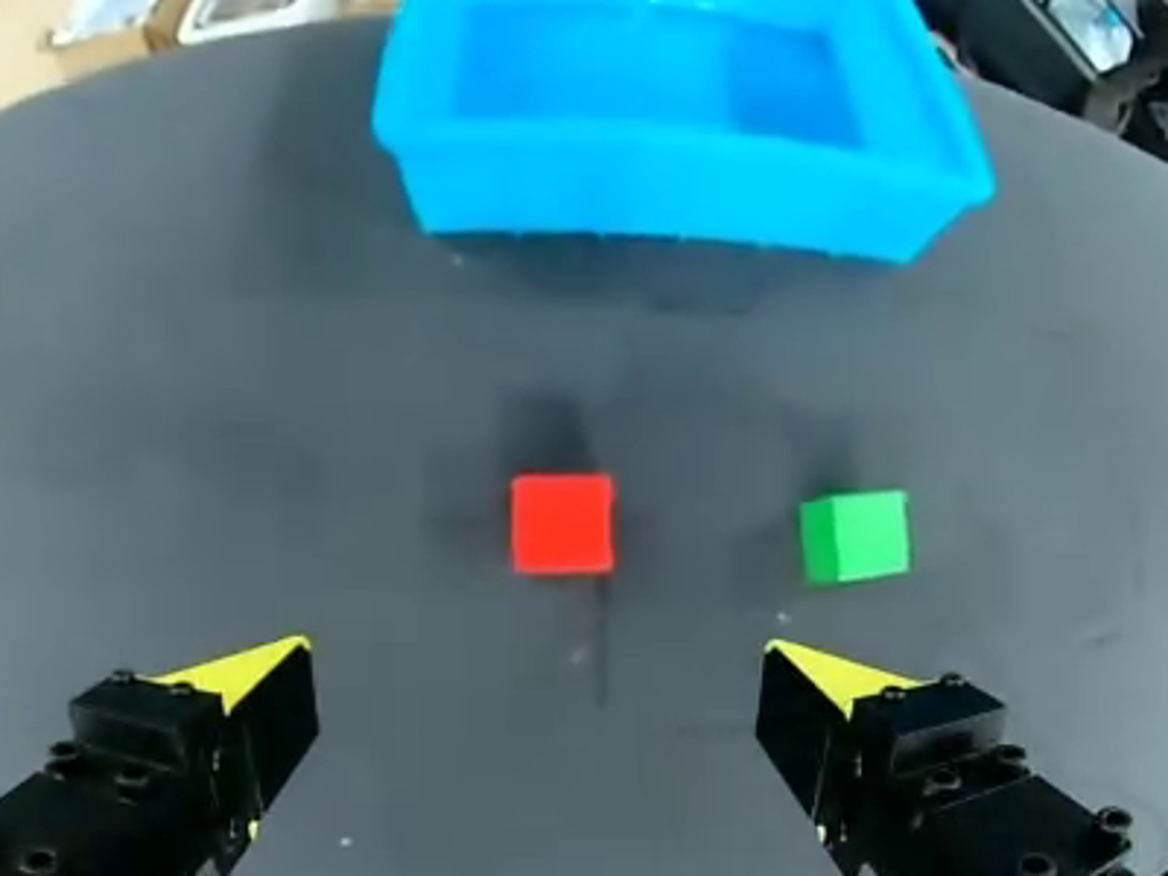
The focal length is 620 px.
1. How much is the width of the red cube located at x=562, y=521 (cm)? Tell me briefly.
I'd put it at 3.3 cm.
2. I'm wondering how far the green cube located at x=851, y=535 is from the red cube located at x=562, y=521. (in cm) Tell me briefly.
10.0 cm or so.
